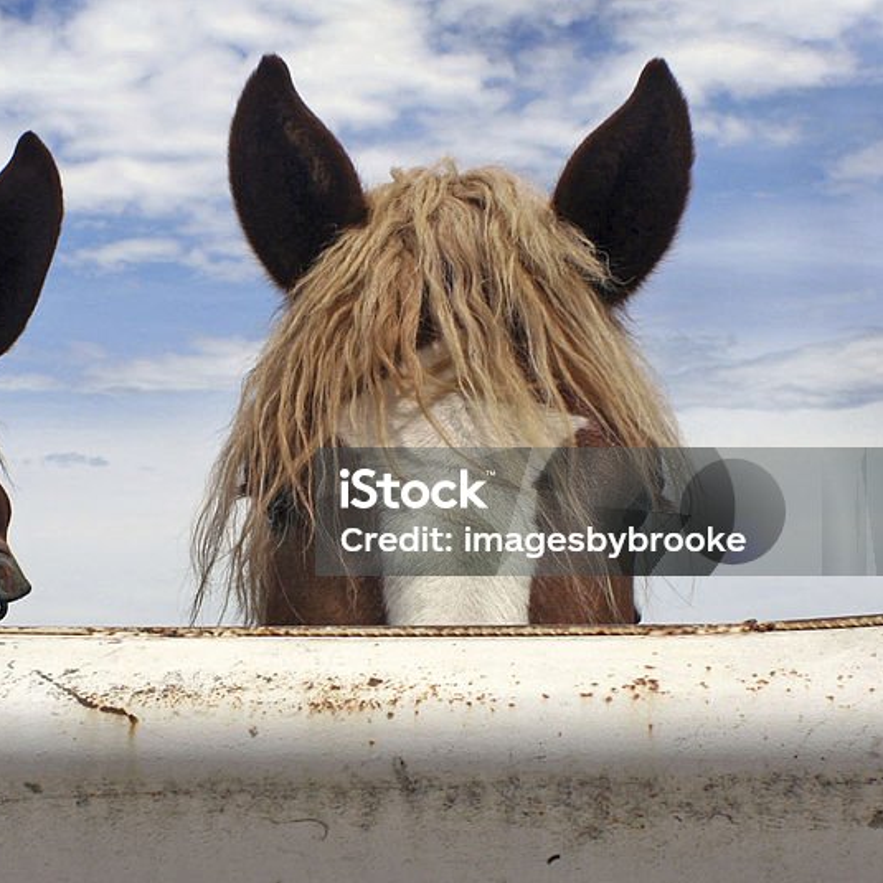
From the camera, how far is the palomino horse at (438, 350), in centimetres? 105.5 centimeters.
From the camera, how far is point (563, 332), in centimetres? 107.9 centimeters.
From the camera, how far is point (641, 141), in centimetres? 116.6 centimeters.
From the camera, how far is point (312, 553), in centimetres? 103.1 centimeters.
From the camera, how far is point (342, 651), in centimetres? 64.9 centimeters.
